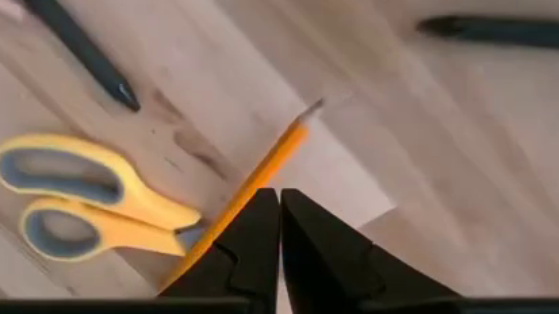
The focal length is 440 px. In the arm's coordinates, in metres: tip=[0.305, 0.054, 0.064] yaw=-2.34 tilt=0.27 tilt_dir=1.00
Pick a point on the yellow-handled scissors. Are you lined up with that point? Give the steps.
Yellow-handled scissors: at (130, 217)
Going straight down, the gripper lands at: (317, 105)
Error right in the picture ≈ -0.085 m
Error up in the picture ≈ -0.063 m
Picture right, in the arm's axes = (cos(yaw), sin(yaw)) = (cos(-2.34), sin(-2.34)) = (-0.696, -0.718)
Picture up, in the arm's axes = (-sin(yaw), cos(yaw)) = (0.718, -0.696)
Move = error right × picture right + error up × picture up = -0.085 × (-0.696, -0.718) + (-0.063) × (0.718, -0.696) = (0.014, 0.105) m
Target = tip + move = (0.305, 0.054) + (0.014, 0.105) = (0.319, 0.159) m
Length of the move = √(0.014² + 0.105²) = 0.106 m
Lined up (within 0.02 m)? 0.106 ≥ 0.02, so no
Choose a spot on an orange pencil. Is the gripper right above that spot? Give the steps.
Orange pencil: at (293, 137)
Going straight down, the gripper lands at: (317, 105)
Error right in the picture ≈ -0.009 m
Error up in the picture ≈ -0.013 m
Picture right, in the arm's axes = (cos(yaw), sin(yaw)) = (cos(-2.34), sin(-2.34)) = (-0.696, -0.718)
Picture up, in the arm's axes = (-sin(yaw), cos(yaw)) = (0.718, -0.696)
Move = error right × picture right + error up × picture up = -0.009 × (-0.696, -0.718) + (-0.013) × (0.718, -0.696) = (-0.003, 0.016) m
Target = tip + move = (0.305, 0.054) + (-0.003, 0.016) = (0.302, 0.070) m
Length of the move = √((-0.003)² + 0.016²) = 0.016 m
Lined up (within 0.02 m)? 0.016 < 0.02, so yes
